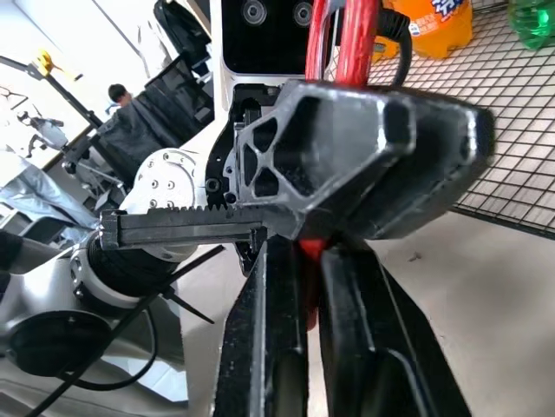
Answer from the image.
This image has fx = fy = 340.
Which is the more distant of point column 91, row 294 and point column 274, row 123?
point column 91, row 294
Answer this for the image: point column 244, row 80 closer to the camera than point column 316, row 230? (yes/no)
no
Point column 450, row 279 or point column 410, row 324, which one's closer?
point column 410, row 324
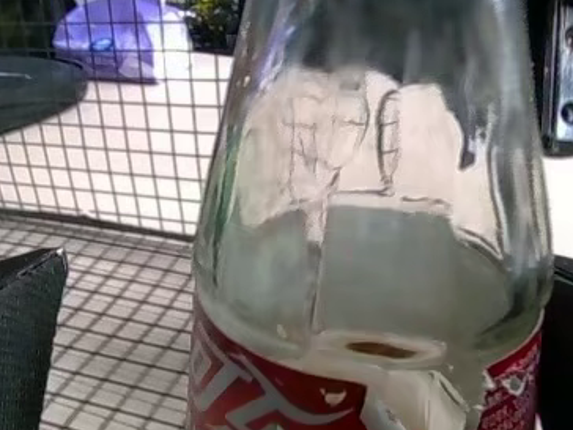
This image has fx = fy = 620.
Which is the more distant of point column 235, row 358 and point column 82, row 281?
point column 82, row 281
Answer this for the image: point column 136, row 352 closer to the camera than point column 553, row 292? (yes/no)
no
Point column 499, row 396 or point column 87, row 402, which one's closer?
point column 499, row 396
